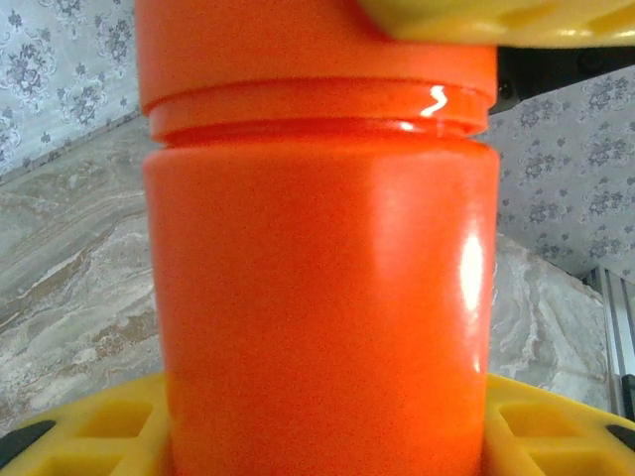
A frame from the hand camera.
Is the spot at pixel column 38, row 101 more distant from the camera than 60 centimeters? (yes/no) no
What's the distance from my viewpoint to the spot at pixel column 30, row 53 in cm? 37.1 centimeters
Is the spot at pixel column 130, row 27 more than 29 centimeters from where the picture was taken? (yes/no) yes
